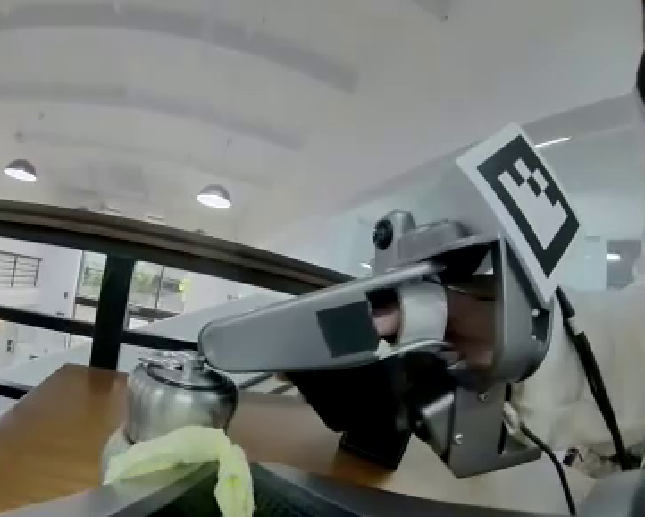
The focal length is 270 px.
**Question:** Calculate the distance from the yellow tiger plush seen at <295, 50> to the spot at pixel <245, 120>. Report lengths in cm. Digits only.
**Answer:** Not found.

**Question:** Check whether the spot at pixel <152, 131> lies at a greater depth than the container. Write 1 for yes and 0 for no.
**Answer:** 1

